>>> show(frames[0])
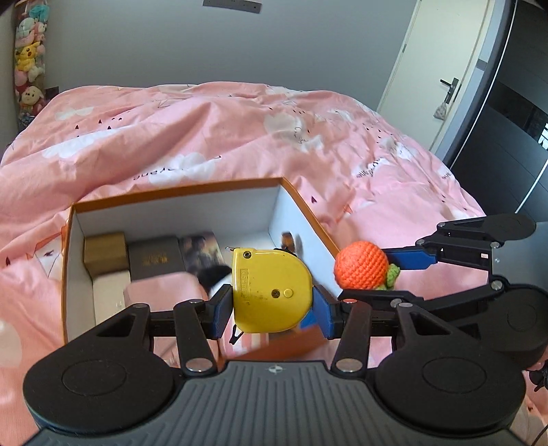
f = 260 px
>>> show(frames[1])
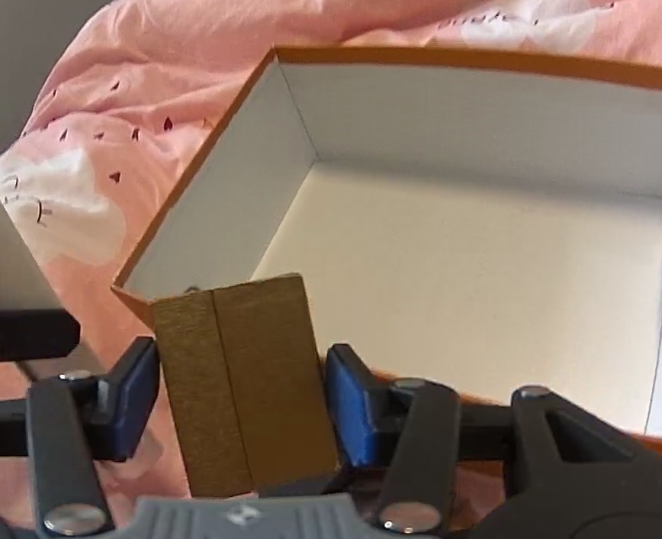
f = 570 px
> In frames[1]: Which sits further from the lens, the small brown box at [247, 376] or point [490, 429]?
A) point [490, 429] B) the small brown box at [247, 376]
B
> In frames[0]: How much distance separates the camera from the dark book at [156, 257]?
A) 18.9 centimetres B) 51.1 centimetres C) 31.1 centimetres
C
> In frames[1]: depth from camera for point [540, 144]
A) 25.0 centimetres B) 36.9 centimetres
B
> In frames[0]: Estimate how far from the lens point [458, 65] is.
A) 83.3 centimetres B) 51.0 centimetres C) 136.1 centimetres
C
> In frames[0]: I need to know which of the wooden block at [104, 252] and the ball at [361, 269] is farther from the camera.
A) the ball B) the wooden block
B
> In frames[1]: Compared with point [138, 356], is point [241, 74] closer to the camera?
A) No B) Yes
A
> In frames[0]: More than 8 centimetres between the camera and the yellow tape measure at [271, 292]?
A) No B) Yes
B
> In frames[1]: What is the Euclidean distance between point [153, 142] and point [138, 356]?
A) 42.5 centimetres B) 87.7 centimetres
A
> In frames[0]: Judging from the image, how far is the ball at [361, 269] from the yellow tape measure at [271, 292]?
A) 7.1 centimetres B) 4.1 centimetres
A
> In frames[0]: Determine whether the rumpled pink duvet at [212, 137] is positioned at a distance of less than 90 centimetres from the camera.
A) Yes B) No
A
